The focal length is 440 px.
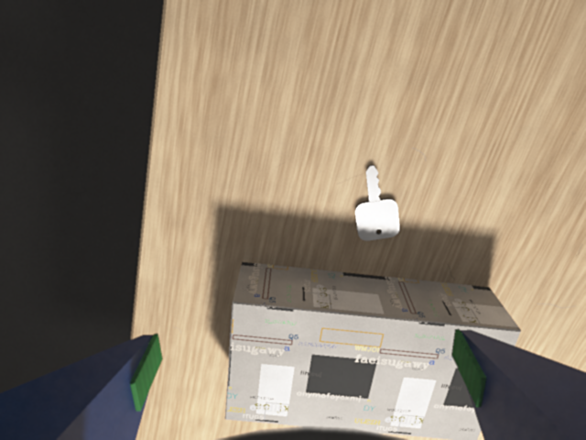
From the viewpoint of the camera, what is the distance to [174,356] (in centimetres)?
33.0

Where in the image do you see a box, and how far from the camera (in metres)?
(355,350), 0.265 metres

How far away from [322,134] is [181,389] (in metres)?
0.228

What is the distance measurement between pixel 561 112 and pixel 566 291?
0.420 feet

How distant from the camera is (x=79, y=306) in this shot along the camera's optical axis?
4.736 ft

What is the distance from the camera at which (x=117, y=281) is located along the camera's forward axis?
55.23 inches

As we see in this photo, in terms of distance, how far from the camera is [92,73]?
3.751ft

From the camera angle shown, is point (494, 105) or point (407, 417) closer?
point (494, 105)

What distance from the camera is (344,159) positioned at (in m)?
0.267

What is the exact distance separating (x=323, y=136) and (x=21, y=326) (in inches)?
62.76

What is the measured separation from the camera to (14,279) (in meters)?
1.403

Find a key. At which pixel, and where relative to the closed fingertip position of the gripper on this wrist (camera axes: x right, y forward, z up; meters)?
[376,212], offset (0.050, 0.160, 0.038)

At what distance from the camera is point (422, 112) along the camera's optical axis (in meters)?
0.255

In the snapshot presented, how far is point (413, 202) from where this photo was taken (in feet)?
0.911

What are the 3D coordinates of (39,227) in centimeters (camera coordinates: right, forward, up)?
(-77.2, 132.7, -2.4)

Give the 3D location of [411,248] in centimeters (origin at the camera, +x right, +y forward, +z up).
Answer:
(7.9, 29.1, -1.9)

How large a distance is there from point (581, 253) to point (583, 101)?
0.103 meters

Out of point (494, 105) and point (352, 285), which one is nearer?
point (494, 105)

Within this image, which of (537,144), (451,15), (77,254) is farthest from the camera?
(77,254)
